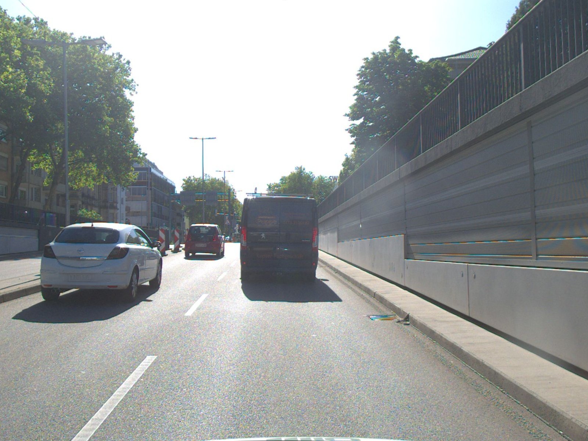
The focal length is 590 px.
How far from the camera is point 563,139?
19.6 feet

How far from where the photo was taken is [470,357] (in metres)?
6.67

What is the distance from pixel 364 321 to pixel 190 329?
269 cm

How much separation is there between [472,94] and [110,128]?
47155 mm

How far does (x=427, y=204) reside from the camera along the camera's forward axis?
10960mm

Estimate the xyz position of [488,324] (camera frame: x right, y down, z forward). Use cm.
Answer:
(265, 134, 813)

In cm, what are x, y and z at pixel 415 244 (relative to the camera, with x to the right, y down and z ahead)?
(243, 46, 1196)

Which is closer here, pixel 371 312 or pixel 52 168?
pixel 371 312

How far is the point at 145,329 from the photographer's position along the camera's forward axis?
837 centimetres

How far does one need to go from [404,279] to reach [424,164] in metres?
2.97

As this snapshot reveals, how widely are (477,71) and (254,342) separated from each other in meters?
5.11

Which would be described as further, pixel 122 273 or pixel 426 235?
pixel 426 235

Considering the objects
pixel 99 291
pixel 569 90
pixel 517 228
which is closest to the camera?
pixel 569 90

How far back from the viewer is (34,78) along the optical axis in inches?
1512

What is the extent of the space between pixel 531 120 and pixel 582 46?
2.96 ft

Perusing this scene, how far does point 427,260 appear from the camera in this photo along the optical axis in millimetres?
10951

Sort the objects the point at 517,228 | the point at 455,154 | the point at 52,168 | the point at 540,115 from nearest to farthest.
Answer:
1. the point at 540,115
2. the point at 517,228
3. the point at 455,154
4. the point at 52,168

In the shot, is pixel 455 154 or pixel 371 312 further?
pixel 371 312

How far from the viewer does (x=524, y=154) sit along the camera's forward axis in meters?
6.84

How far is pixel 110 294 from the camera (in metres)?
10.5

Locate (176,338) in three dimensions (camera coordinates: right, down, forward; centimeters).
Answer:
(-155, 148, 781)

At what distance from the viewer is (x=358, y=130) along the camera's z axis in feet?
159

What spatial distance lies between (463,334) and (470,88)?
12.3 feet
